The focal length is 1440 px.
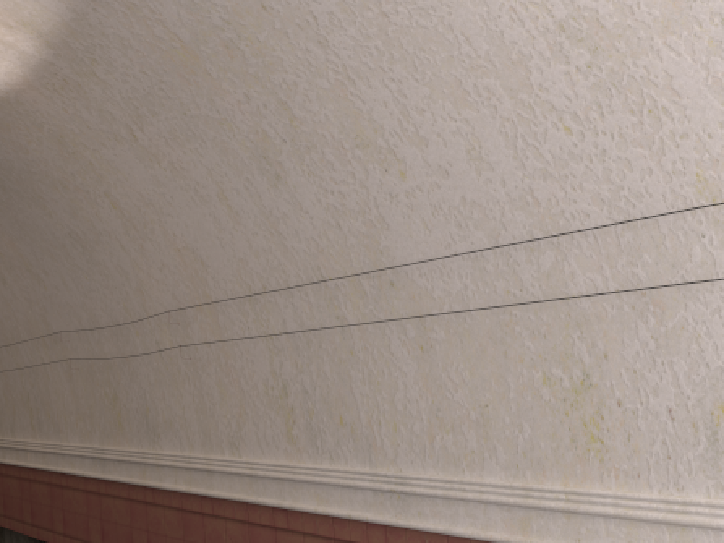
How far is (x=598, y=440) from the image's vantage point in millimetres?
5366

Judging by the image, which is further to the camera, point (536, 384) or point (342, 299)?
point (342, 299)

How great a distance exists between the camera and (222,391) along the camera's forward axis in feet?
28.6

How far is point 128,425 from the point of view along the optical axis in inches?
416

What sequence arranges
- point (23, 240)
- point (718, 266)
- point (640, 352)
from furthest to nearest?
point (23, 240)
point (640, 352)
point (718, 266)

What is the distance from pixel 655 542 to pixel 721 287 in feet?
3.33

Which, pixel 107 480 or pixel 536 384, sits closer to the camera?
pixel 536 384

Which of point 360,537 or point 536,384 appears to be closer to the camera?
point 536,384

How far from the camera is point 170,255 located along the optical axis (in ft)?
28.6

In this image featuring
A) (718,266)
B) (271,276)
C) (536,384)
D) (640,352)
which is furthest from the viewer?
(271,276)

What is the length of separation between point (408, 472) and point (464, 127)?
1.94m

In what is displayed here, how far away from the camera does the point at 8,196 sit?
1049 cm

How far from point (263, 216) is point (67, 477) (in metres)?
5.72

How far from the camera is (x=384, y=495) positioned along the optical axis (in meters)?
6.93

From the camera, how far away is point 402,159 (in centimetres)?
595

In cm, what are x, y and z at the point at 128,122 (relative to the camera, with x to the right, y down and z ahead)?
(-127, -81, 785)

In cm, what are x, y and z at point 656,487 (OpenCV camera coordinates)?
(104, 76, 509)

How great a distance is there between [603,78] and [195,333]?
467cm

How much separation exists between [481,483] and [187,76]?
2422mm

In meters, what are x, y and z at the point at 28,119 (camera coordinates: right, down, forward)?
(-2.06, -0.94, 8.82)

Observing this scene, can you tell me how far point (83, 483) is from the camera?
11823mm

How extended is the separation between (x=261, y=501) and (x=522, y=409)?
9.38ft

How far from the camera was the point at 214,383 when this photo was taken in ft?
29.0
